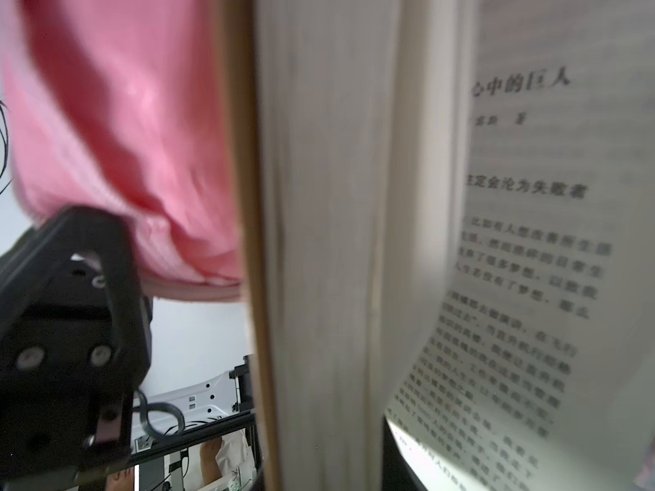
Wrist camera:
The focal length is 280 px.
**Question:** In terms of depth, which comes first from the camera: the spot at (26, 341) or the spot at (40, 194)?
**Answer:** the spot at (40, 194)

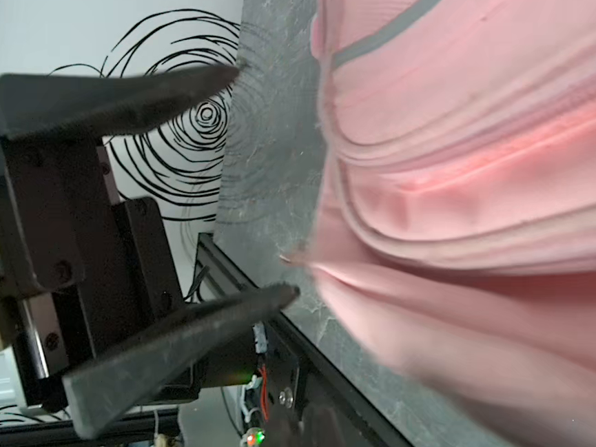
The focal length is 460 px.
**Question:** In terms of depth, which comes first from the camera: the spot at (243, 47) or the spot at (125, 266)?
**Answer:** the spot at (125, 266)

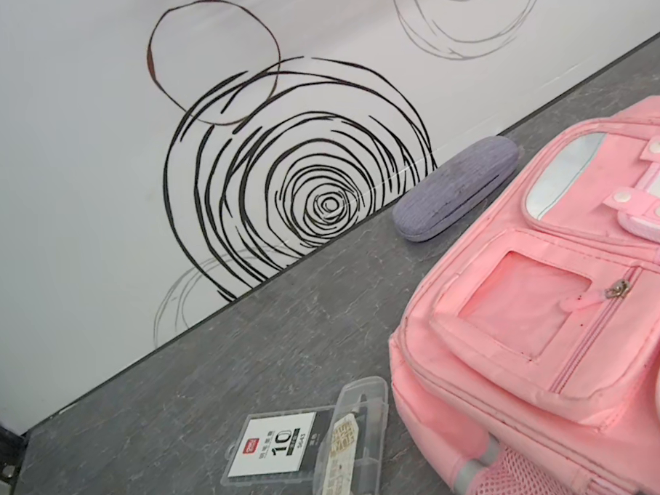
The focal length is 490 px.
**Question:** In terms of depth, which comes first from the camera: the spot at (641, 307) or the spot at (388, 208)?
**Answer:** the spot at (641, 307)

